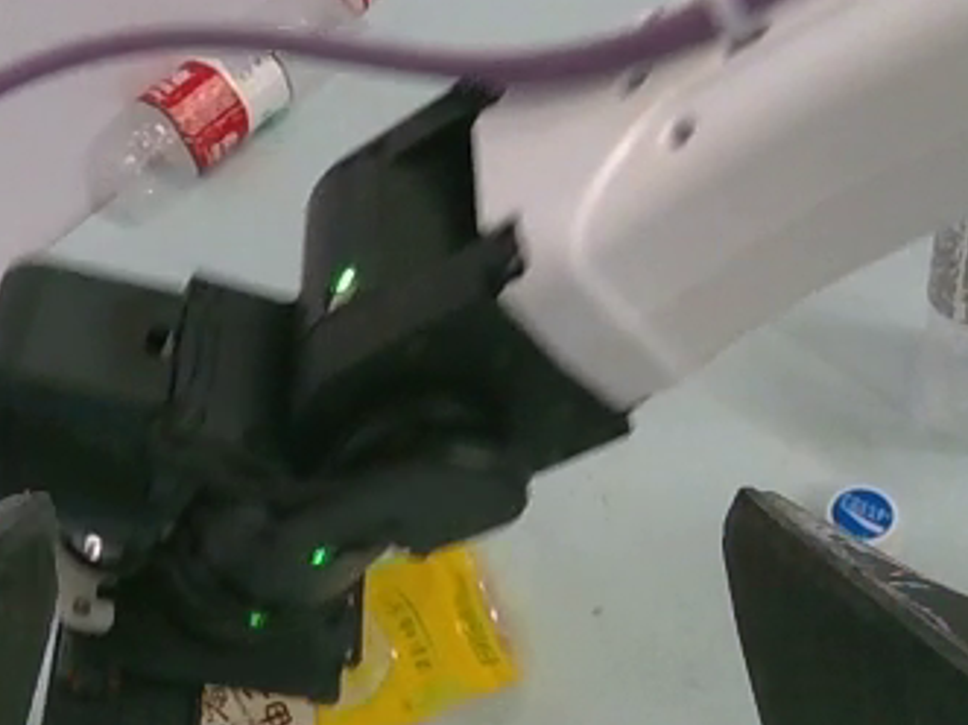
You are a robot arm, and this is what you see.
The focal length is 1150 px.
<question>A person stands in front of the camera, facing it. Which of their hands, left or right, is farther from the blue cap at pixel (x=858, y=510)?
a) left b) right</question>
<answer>b)</answer>
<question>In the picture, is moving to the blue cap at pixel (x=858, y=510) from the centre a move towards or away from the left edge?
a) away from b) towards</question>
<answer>a)</answer>
